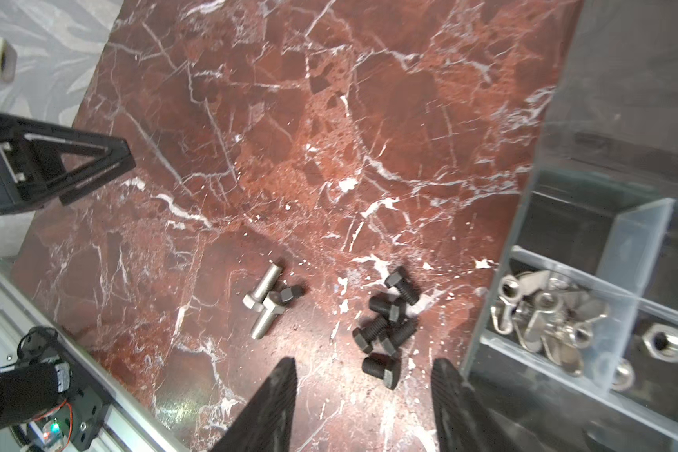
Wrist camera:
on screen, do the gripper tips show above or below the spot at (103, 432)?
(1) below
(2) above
2
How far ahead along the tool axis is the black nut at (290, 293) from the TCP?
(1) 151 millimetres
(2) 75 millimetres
1
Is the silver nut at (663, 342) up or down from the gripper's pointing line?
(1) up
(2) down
2
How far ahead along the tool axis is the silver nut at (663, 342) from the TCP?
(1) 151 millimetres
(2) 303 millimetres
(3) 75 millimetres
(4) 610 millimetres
3
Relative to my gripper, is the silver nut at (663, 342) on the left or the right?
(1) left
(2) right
2
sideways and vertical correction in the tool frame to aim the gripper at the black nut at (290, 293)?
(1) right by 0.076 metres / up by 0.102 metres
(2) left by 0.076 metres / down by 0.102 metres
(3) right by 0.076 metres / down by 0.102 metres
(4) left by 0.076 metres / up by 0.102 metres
2
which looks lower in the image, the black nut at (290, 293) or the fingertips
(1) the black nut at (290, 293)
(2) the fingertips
2
